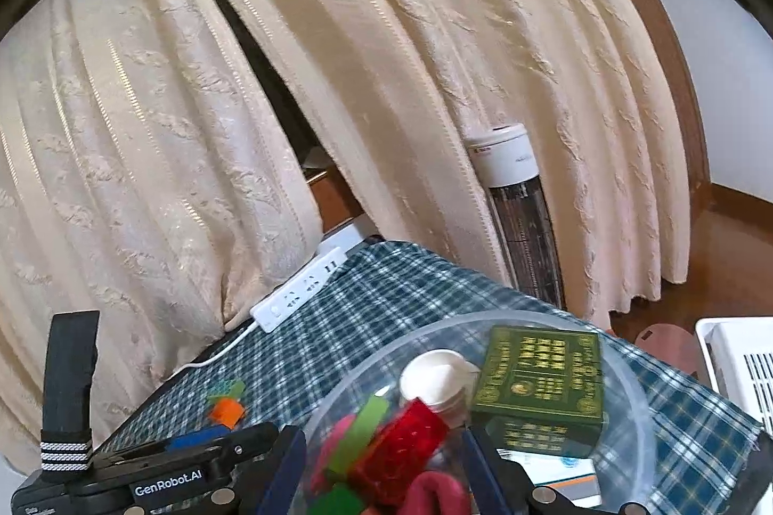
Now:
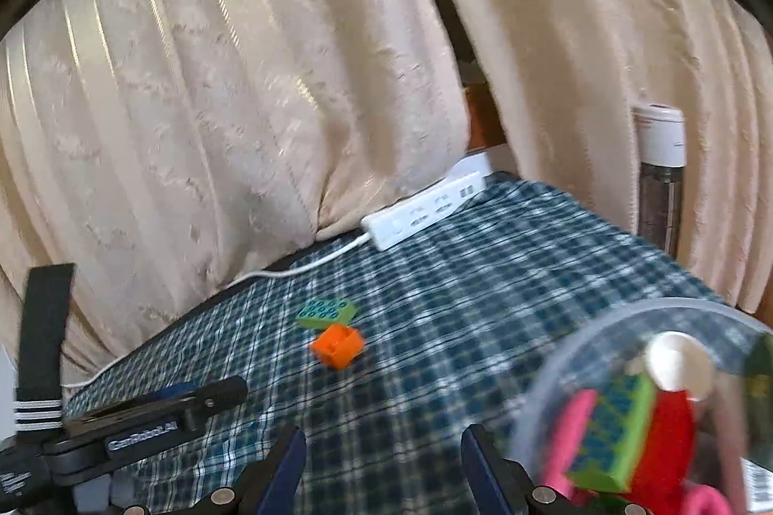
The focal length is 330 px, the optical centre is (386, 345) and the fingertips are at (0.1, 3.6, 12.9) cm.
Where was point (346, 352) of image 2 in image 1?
[231, 418]
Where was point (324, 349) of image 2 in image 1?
[217, 418]
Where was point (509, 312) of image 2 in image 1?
[333, 365]
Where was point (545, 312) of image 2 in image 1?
[357, 360]
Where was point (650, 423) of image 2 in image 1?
[377, 432]
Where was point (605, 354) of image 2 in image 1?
[379, 388]
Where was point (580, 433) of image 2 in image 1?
[330, 452]
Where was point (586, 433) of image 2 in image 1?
[336, 451]
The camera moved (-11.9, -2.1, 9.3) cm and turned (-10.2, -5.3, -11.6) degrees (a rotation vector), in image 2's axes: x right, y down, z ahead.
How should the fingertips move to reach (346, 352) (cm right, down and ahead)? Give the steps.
In image 1: (231, 418)
Lens distortion: too large to triangulate
Estimated depth ≈ 27.1 cm
Right of the camera = (x - centre x) * depth / focal length = (346 - 386) * 27.1 / 330 = -3.3 cm
Down from the camera = (y - centre y) * depth / focal length = (352 - 345) * 27.1 / 330 = 0.6 cm
From the fingertips = (right, down, depth) - fingertips = (-3.3, 0.6, 27.1) - (0.1, 3.6, 12.9) = (-3.4, -3.0, 14.2) cm
Is that point where the fingertips would close? no
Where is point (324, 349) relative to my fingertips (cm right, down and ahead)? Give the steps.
In image 1: (217, 418)
Lens distortion: too large to triangulate
Estimated depth ≈ 27.5 cm
Right of the camera = (x - centre x) * depth / focal length = (324 - 386) * 27.5 / 330 = -5.2 cm
Down from the camera = (y - centre y) * depth / focal length = (349 - 345) * 27.5 / 330 = 0.3 cm
From the fingertips = (right, down, depth) - fingertips = (-5.2, 0.3, 27.5) - (0.1, 3.6, 12.9) = (-5.3, -3.3, 14.6) cm
Is that point where the fingertips would close? no
